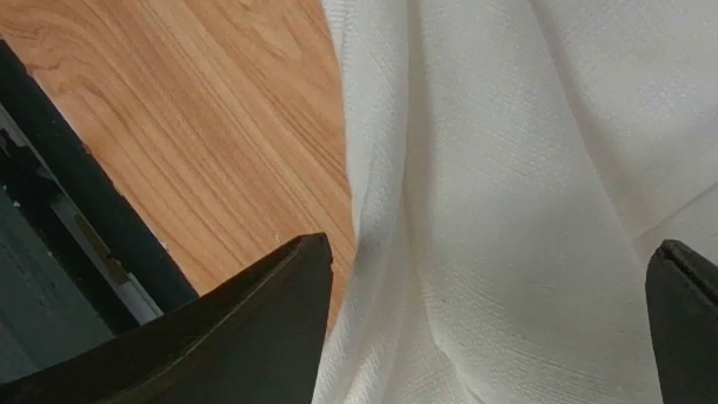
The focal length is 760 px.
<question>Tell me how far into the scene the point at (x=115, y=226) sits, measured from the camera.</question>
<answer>around 0.271 meters</answer>
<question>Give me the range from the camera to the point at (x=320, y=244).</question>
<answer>around 0.152 meters</answer>
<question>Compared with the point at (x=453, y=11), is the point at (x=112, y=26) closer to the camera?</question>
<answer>no</answer>
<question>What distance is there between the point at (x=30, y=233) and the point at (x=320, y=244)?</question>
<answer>around 0.164 meters</answer>
